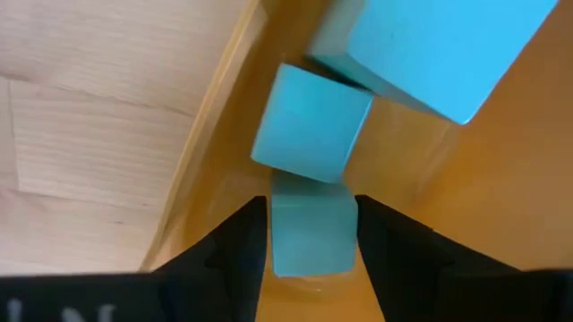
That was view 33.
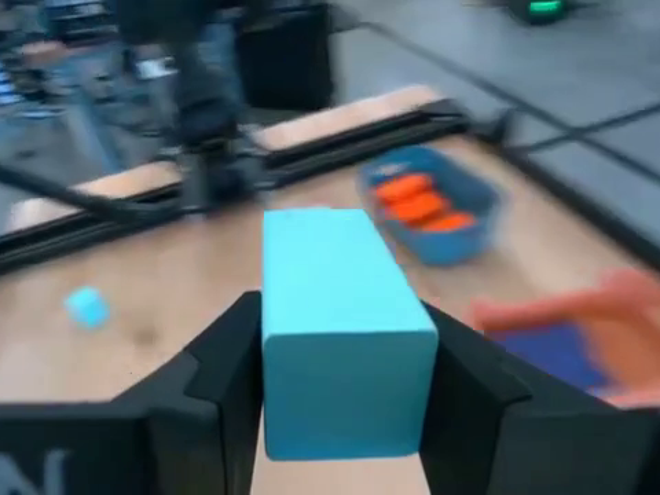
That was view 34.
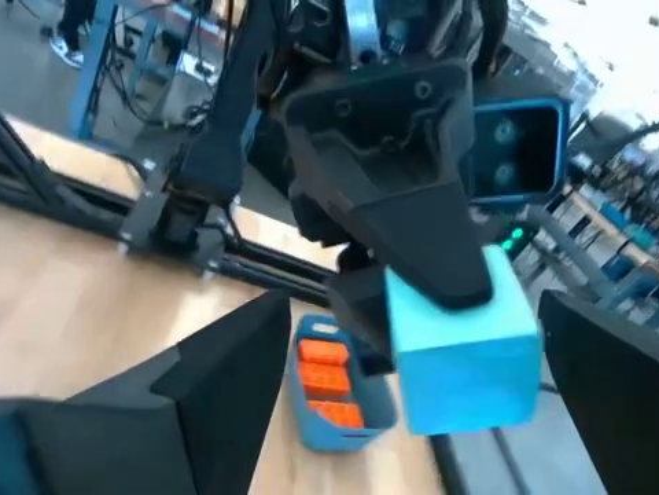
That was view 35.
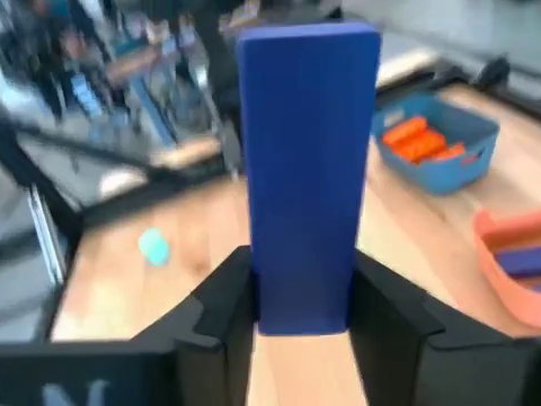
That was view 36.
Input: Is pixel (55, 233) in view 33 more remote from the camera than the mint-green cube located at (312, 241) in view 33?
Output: Yes.
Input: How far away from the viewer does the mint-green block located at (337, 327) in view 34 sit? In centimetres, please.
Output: Maybe 7.9 cm.
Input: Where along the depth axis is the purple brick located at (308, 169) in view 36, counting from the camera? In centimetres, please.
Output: About 7.5 cm.
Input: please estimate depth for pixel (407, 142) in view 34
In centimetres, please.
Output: 67.3 cm.
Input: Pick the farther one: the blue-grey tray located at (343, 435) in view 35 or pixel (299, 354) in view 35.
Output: My answer is pixel (299, 354) in view 35.
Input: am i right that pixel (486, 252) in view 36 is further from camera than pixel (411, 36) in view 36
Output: No.
